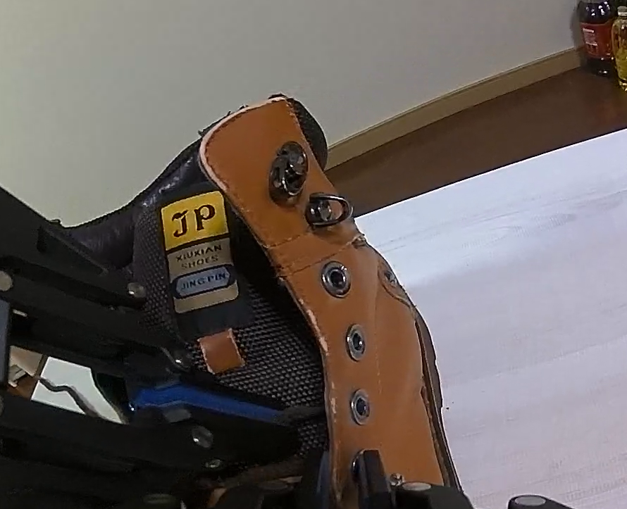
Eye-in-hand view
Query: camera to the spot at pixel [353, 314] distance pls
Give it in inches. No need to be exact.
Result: 5 inches
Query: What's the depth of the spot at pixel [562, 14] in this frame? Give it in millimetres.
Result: 1437 millimetres
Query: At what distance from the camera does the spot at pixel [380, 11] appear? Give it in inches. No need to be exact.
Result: 56 inches
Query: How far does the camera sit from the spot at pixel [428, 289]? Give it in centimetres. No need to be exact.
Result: 30 centimetres
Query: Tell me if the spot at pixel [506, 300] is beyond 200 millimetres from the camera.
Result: Yes
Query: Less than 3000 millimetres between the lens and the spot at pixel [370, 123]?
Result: Yes
